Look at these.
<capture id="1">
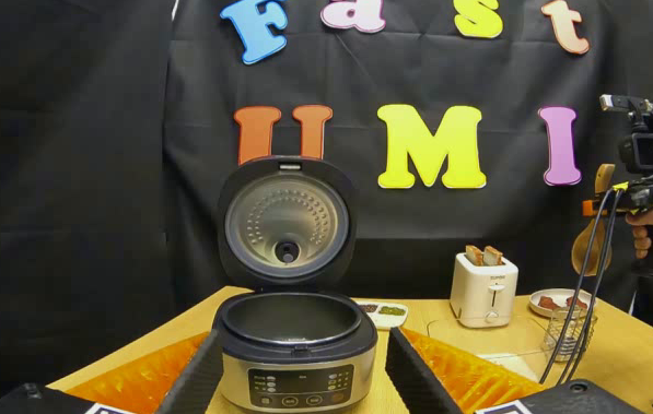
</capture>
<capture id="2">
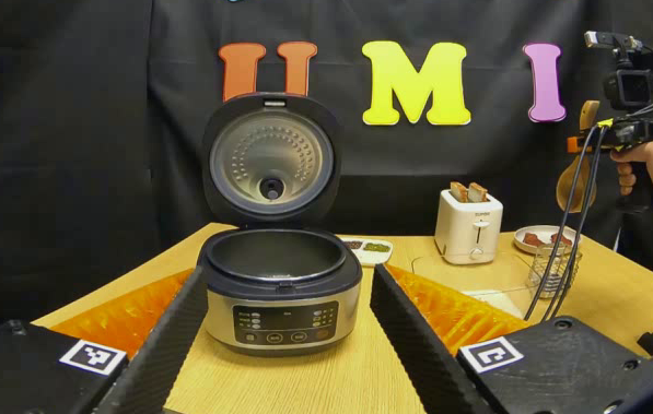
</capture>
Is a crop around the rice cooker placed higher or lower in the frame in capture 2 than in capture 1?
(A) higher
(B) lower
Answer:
(A) higher
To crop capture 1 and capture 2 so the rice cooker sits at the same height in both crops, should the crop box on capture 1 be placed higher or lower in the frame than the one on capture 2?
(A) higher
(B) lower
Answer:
(B) lower
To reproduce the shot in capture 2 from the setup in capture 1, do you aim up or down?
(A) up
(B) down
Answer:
(B) down
